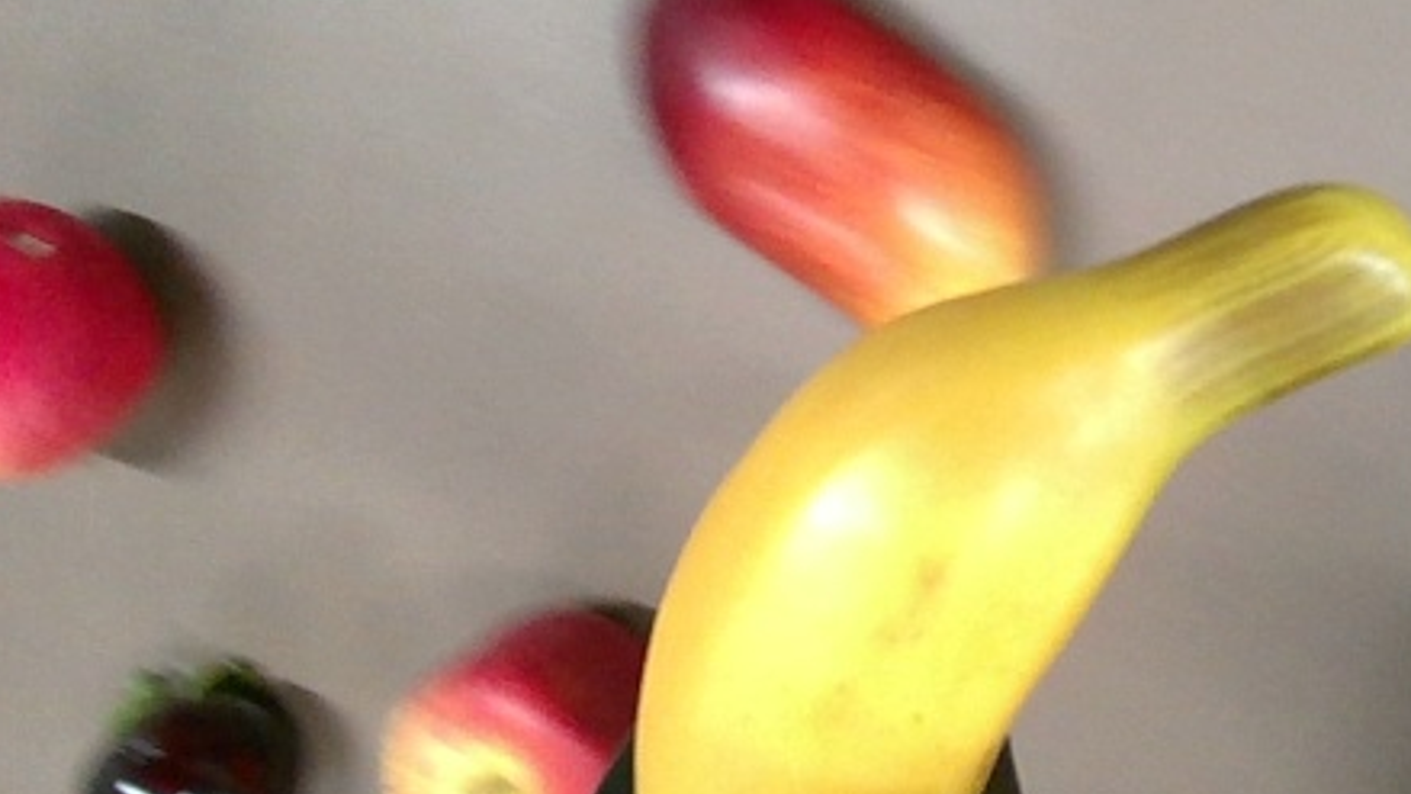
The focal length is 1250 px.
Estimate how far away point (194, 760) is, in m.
0.36
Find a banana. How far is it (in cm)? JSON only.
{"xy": [901, 554], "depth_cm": 11.9}
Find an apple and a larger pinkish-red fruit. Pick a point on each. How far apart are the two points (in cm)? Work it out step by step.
Apple: pixel (503, 740), depth: about 31.2 cm
Larger pinkish-red fruit: pixel (8, 329), depth: about 33.0 cm
Gap across the image: about 17.3 cm
Depth gap = 33.0 - 31.2 = 1.8 cm
Total distance = sqrt(gap across the image^2 + depth gap^2) = sqrt(17.3^2 + 1.8^2) = 17.4 cm
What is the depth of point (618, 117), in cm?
34.2
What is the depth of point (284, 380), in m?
0.38
